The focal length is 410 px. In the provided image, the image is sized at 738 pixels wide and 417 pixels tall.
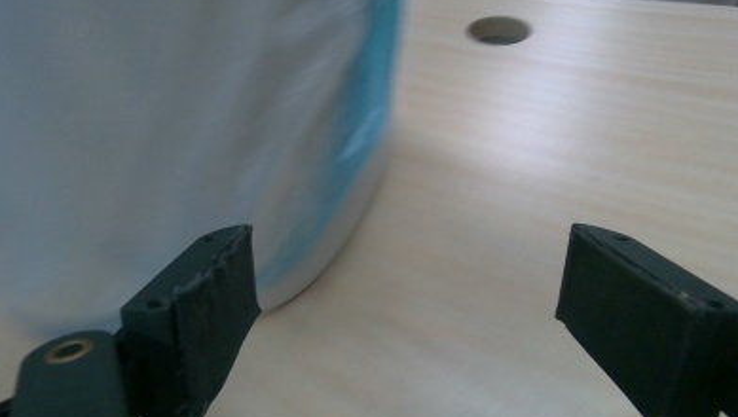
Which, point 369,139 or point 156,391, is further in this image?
point 369,139

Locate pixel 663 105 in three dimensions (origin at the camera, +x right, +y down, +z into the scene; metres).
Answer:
(0.184, -0.065, 0.257)

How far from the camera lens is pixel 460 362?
0.166 meters

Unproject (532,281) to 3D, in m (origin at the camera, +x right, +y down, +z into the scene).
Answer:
(0.074, 0.033, 0.187)

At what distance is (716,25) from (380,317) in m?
0.342

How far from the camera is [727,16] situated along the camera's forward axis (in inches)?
12.55

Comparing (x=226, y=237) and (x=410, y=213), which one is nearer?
(x=226, y=237)

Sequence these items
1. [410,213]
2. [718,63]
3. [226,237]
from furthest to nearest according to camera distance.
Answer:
[718,63] → [410,213] → [226,237]

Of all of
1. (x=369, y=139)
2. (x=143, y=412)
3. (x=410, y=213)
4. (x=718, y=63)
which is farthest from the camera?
(x=718, y=63)

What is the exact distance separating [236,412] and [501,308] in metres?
0.118

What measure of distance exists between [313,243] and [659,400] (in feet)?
0.511

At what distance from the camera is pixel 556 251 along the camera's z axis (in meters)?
0.196

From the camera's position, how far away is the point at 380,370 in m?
0.167

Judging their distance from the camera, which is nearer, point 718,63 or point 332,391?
point 332,391

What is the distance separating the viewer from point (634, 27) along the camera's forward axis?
1.051ft

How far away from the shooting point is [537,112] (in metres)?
0.263

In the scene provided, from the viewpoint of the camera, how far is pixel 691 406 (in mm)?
65

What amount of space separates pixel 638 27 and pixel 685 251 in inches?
8.51

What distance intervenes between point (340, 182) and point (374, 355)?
3.71 inches

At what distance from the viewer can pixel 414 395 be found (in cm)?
16.0

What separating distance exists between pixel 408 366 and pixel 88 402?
0.443ft

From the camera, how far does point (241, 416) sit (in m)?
0.161

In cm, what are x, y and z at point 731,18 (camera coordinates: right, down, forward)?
(27.7, -14.6, 31.6)
